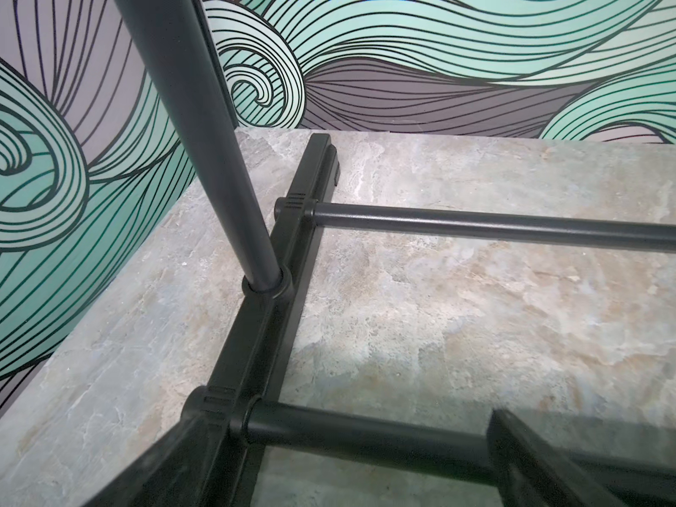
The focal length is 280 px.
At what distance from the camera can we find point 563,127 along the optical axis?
0.365 meters

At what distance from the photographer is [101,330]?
0.235 m

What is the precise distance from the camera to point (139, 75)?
0.985 ft

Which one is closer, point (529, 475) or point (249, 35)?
point (529, 475)

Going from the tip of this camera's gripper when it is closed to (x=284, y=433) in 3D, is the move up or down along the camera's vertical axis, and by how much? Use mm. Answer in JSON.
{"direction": "down", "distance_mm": 34}

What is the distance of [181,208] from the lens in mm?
331

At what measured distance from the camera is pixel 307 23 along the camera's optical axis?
1.160 feet

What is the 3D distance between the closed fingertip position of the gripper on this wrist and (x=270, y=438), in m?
0.074

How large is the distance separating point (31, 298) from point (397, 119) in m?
0.423

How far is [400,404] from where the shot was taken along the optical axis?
6.81 inches

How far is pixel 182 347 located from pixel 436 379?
0.180 m

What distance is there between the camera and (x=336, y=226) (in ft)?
0.863

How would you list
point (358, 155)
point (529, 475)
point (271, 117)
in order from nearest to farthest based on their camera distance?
point (529, 475) → point (358, 155) → point (271, 117)

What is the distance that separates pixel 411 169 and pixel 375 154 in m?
0.052

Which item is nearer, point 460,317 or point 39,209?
point 460,317

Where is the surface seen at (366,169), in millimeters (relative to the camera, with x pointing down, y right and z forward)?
(-93, 35, 340)

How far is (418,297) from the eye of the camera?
21.8cm

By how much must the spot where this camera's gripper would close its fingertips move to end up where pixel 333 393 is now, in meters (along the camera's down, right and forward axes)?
(0.032, -0.005, 0.086)

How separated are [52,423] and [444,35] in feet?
1.584

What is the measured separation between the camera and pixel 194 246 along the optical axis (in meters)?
0.283

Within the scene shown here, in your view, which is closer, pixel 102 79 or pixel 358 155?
pixel 102 79

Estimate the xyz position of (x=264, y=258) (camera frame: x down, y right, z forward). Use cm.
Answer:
(0.3, -4.6, 18.0)

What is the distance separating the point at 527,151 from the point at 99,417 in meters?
0.464

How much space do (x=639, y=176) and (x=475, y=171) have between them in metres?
0.167

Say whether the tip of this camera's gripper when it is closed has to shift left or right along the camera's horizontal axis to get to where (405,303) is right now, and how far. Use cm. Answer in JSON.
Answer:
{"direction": "right", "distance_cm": 4.9}

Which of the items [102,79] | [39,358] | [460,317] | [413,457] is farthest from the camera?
[102,79]

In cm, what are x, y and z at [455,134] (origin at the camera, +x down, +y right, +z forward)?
(-15.6, 16.7, 39.8)
